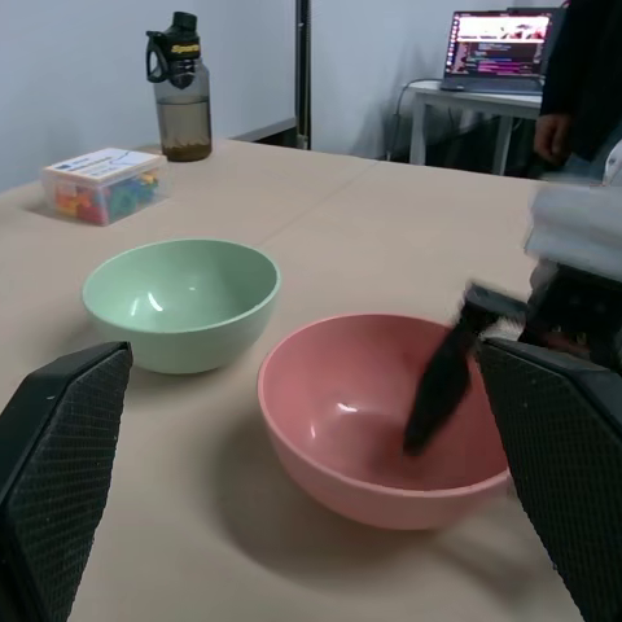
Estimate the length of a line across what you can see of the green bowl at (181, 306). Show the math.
Actual span ~ 12.1 cm
Edge pixels: (86, 306), (271, 306)
Apparent span = 271 - 86 = 185 px
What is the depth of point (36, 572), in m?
0.062
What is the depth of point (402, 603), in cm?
20.9
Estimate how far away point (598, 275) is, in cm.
17.9
